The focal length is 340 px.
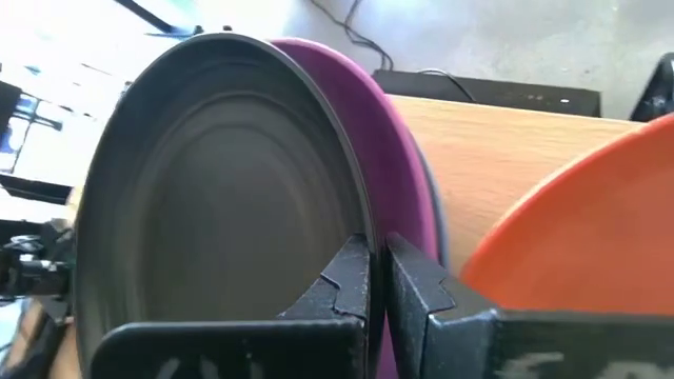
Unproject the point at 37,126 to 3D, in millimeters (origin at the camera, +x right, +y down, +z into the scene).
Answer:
(-2536, -522, 2794)

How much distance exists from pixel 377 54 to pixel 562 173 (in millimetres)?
1478

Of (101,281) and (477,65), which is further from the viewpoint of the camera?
(477,65)

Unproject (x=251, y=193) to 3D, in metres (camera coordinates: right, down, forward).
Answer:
(-0.045, 0.002, 0.165)

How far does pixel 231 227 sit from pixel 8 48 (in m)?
3.657

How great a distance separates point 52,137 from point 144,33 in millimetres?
1272

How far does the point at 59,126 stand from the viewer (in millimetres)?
2902

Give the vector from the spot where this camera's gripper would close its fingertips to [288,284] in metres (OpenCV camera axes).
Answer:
(-0.035, 0.023, 0.040)

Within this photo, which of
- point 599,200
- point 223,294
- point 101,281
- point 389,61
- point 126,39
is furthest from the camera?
point 126,39

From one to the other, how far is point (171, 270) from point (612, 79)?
124.8cm

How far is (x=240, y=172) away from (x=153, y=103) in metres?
0.062

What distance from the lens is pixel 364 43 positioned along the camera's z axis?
4.931ft

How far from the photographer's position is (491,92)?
659 millimetres

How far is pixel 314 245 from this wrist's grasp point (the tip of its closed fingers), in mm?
41

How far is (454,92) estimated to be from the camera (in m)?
0.693

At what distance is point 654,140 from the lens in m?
0.090

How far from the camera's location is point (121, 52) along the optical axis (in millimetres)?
2719

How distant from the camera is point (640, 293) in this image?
0.359 feet

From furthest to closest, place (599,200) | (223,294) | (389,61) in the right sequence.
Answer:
1. (389,61)
2. (223,294)
3. (599,200)

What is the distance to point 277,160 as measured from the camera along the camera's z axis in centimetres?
15.6

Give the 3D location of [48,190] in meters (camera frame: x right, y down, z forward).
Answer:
(-1.107, 0.000, 1.266)

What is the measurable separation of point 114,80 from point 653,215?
3.328 metres

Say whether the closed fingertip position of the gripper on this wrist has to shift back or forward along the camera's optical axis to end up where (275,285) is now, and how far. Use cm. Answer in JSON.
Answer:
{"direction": "forward", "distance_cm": 4.4}

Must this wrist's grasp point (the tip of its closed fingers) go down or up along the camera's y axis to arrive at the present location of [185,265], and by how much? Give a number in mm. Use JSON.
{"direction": "down", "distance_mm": 23}

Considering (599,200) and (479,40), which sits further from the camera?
(479,40)

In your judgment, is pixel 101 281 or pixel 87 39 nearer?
pixel 101 281

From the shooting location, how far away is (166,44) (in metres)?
2.369
